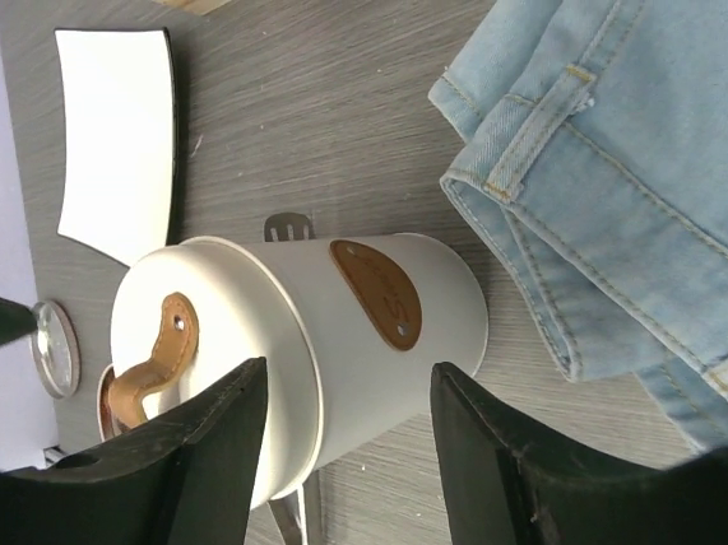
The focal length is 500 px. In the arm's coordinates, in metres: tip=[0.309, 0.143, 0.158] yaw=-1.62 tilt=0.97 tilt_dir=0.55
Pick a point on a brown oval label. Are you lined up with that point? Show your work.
Brown oval label: at (385, 293)
Where the gripper would land if it went straight down: (529, 318)
Error right in the picture ≈ -0.030 m
Error up in the picture ≈ 0.018 m
Picture right, in the arm's axes = (cos(yaw), sin(yaw)) = (cos(-1.62), sin(-1.62)) = (-0.049, -0.999)
Picture up, in the arm's axes = (-sin(yaw), cos(yaw)) = (0.999, -0.049)
Move = error right * picture right + error up * picture up = -0.030 * (-0.049, -0.999) + 0.018 * (0.999, -0.049) = (0.019, 0.029) m
Goal = tip + move = (0.309, 0.143) + (0.019, 0.029) = (0.328, 0.172) m
Distance to move = sqrt(0.019^2 + 0.029^2) = 0.035 m
Lined up (within 0.02 m)? 0.035 >= 0.02, so no
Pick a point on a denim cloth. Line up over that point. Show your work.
Denim cloth: at (610, 172)
Where the gripper would land if it went straight down: (529, 318)
Error right in the picture ≈ 0.044 m
Error up in the picture ≈ 0.067 m
Picture right, in the arm's axes = (cos(yaw), sin(yaw)) = (cos(-1.62), sin(-1.62)) = (-0.049, -0.999)
Picture up, in the arm's axes = (-sin(yaw), cos(yaw)) = (0.999, -0.049)
Move = error right * picture right + error up * picture up = 0.044 * (-0.049, -0.999) + 0.067 * (0.999, -0.049) = (0.065, -0.047) m
Goal = tip + move = (0.309, 0.143) + (0.065, -0.047) = (0.374, 0.096) m
Distance to move = sqrt(0.065^2 + (-0.047)^2) = 0.080 m
Already lined up (within 0.02 m)? 0.080 >= 0.02, so no
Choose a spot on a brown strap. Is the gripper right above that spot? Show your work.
Brown strap: at (156, 375)
Where the gripper would land if it went straight down: (529, 318)
Error right in the picture ≈ -0.066 m
Error up in the picture ≈ -0.006 m
Picture right, in the arm's axes = (cos(yaw), sin(yaw)) = (cos(-1.62), sin(-1.62)) = (-0.049, -0.999)
Picture up, in the arm's axes = (-sin(yaw), cos(yaw)) = (0.999, -0.049)
Move = error right * picture right + error up * picture up = -0.066 * (-0.049, -0.999) + (-0.006) * (0.999, -0.049) = (-0.003, 0.066) m
Goal = tip + move = (0.309, 0.143) + (-0.003, 0.066) = (0.306, 0.209) m
Distance to move = sqrt((-0.003)^2 + 0.066^2) = 0.066 m
Lined up (within 0.02 m)? 0.066 >= 0.02, so no
